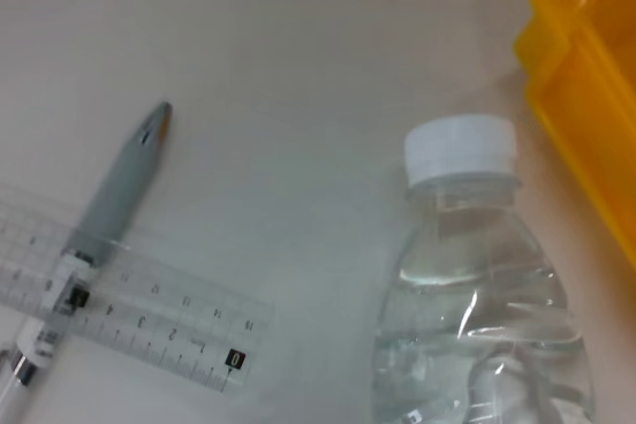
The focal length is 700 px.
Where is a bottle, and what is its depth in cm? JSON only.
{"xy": [481, 380], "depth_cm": 18.1}
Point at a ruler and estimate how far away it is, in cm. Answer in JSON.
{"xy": [129, 305], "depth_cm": 21.3}
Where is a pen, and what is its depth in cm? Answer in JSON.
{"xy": [106, 213], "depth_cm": 21.5}
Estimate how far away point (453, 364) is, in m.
0.18
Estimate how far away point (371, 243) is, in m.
0.23
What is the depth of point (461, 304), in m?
0.19
